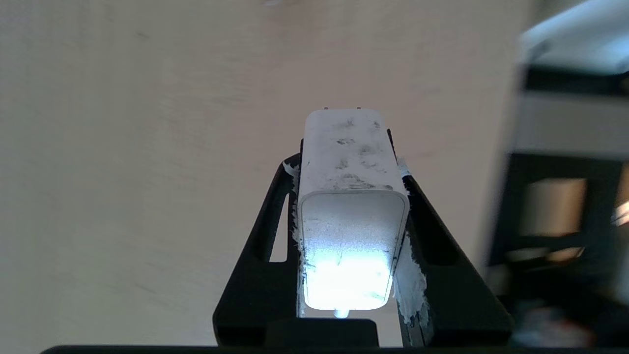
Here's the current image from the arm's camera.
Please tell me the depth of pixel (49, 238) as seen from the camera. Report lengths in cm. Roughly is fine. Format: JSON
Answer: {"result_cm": 19}
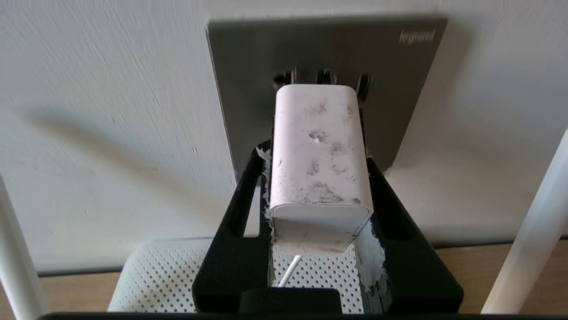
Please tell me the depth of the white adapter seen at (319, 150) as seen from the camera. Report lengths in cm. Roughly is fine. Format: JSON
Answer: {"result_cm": 9}
